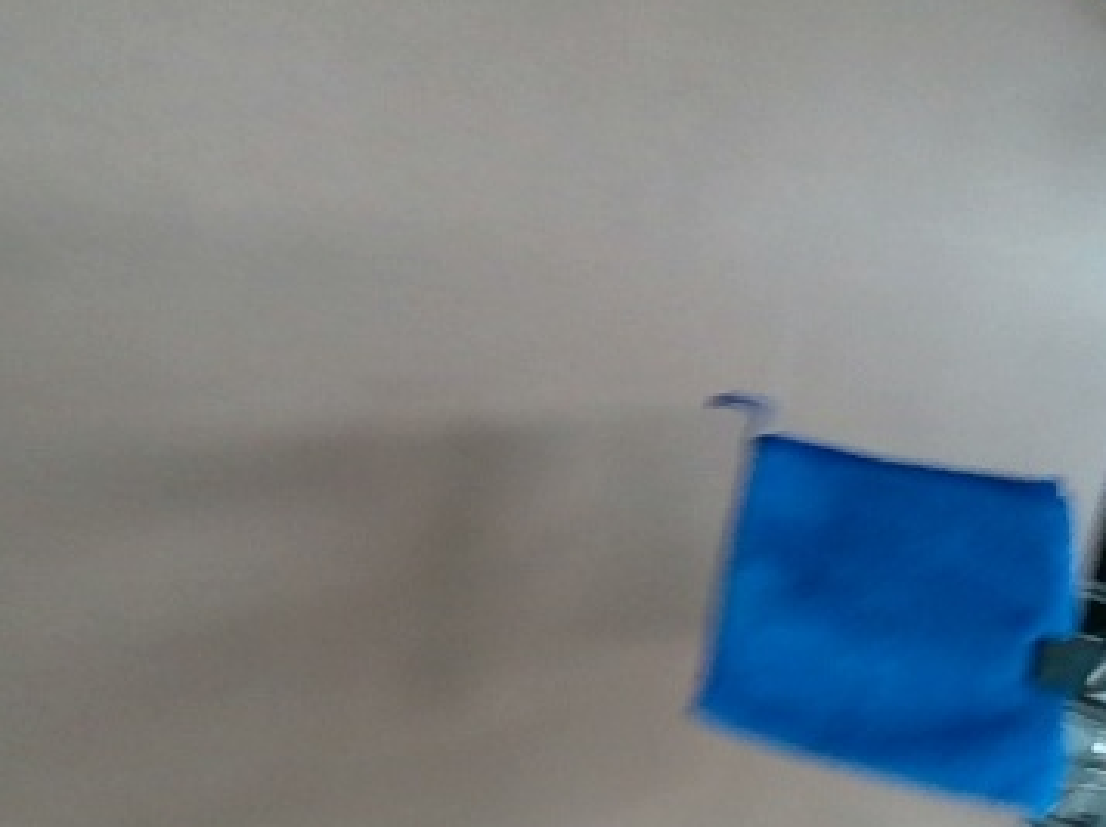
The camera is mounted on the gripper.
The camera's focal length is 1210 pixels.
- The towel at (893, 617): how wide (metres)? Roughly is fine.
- That'd be about 0.15 m.
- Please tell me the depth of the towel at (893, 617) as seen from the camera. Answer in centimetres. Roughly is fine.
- About 55 cm from the camera.
